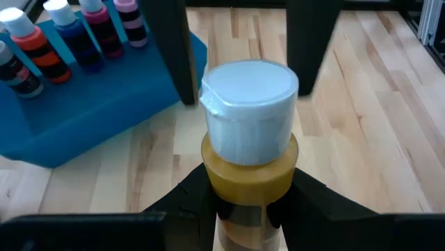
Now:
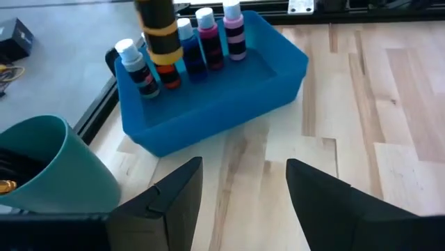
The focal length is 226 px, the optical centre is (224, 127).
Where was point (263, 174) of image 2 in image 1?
[173, 169]
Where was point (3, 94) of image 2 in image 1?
out of view
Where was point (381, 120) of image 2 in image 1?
hidden
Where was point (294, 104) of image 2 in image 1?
[200, 93]
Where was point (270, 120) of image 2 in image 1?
[176, 112]
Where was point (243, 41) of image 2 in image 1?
[142, 26]
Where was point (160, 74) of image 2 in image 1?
[39, 67]
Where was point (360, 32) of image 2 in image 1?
[258, 17]
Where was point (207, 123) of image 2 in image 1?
[105, 123]
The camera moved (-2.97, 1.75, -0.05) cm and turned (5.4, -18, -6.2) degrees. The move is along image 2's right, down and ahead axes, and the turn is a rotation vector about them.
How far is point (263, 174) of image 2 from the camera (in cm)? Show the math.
Match in image 1: (173, 169)
Lens distortion: small
Without the rotation = (173, 169) rotated by (-5.4, 18, 6.2) degrees = (239, 188)
Shift in x = 239 - 263 = -24 px
Pixels from centre = 239 - 224 = 15 px
Depth = (focal length × move right - pixels from centre × move ahead) / shift = (226 × (-2.97) - 15 × (-0.05)) / (-24) = (-671.22 - (-0.75)) / (-24) = -670.47 / (-24) = 27.9 cm
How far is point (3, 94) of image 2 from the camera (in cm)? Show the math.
Match in image 1: out of view, so can't triangulate
Estimated depth ≈ 199.3 cm
